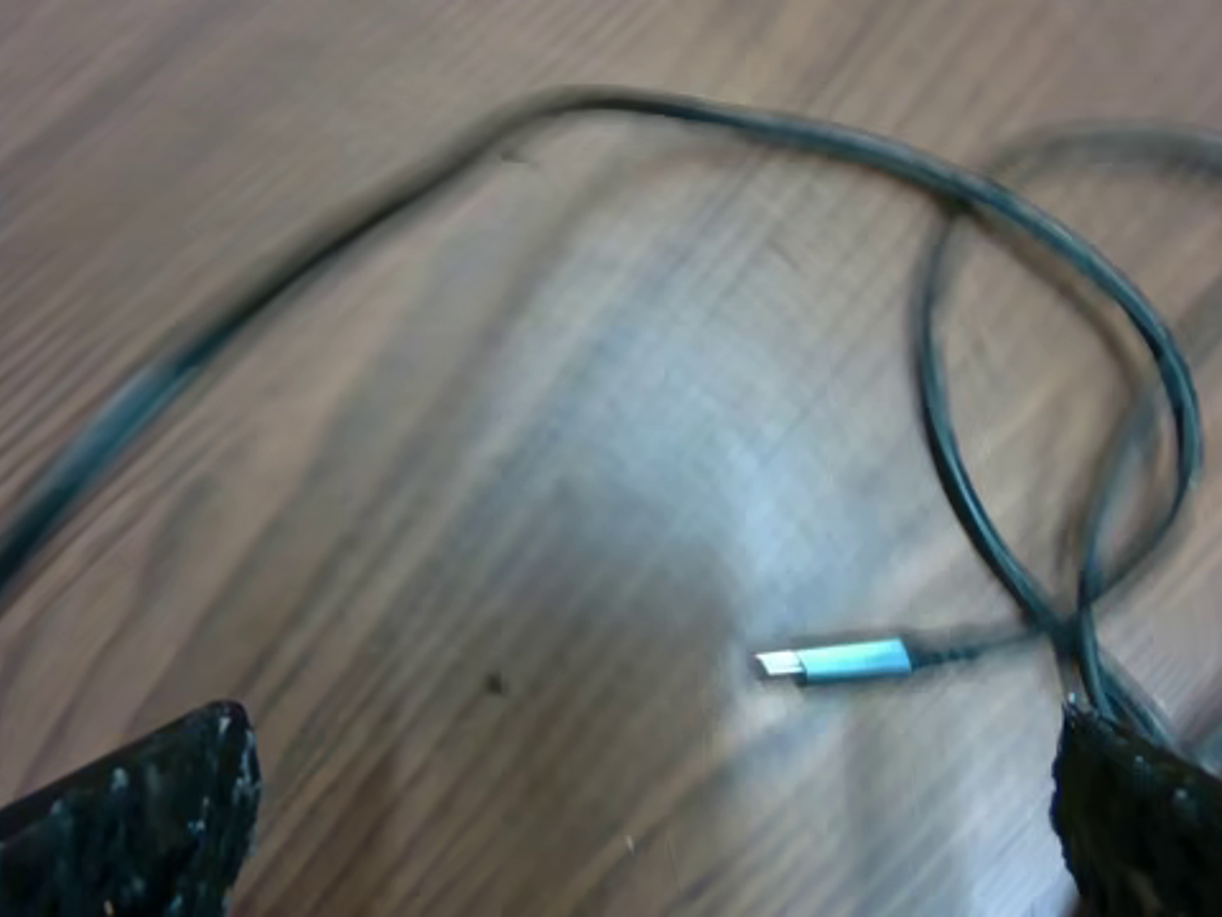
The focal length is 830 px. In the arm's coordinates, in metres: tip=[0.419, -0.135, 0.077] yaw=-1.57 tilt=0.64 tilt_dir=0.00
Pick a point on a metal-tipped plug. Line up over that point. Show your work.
Metal-tipped plug: pixel (859, 661)
Spot straight below the gripper: (661, 688)
Offset right in the image ≈ 0.043 m
Offset up in the image ≈ 0.007 m
Image right, in the arm's axes = (cos(yaw), sin(yaw)) = (cos(-1.57), sin(-1.57)) = (0.001, -1.000)
Image up, in the arm's axes = (-sin(yaw), cos(yaw)) = (1.000, 0.001)
Move = offset right × image right + offset up × image up = 0.043 × (0.001, -1.000) + 0.007 × (1.000, 0.001) = (0.007, -0.043) m
Target = tip + move = (0.419, -0.135) + (0.007, -0.043) = (0.426, -0.178) m
Distance to move = √(0.007² + (-0.043)²) = 0.044 m
Lined up already (within 0.02 m)? 0.044 ≥ 0.02, so no
